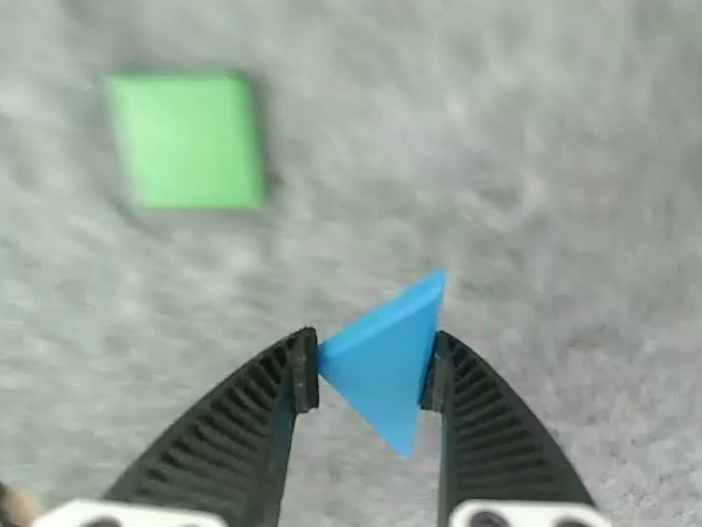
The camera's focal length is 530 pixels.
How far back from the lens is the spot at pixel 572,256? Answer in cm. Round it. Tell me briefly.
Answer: Roughly 17 cm.
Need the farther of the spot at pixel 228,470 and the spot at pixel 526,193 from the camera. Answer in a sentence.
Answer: The spot at pixel 526,193 is the more distant one.
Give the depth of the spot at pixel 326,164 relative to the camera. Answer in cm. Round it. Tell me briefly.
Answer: Somewhere near 16 cm.
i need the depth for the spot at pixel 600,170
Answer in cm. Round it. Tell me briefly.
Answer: About 16 cm from the camera.
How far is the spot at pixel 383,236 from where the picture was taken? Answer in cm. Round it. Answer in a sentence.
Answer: That's 17 cm.
